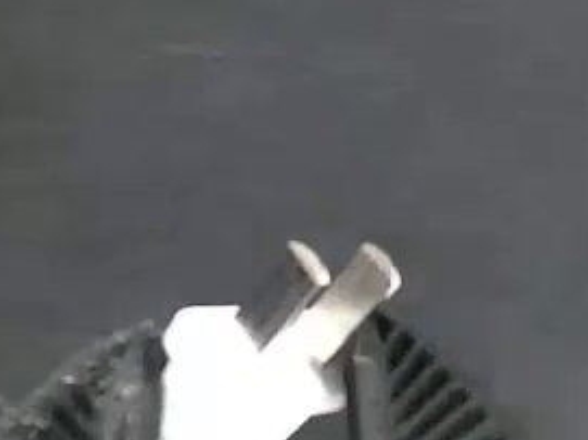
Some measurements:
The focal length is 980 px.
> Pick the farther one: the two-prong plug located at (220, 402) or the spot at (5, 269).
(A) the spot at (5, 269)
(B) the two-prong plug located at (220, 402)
A
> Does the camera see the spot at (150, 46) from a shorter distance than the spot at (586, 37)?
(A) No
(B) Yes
B
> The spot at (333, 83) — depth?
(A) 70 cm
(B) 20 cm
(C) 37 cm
B
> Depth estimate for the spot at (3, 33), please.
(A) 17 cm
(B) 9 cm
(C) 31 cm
A
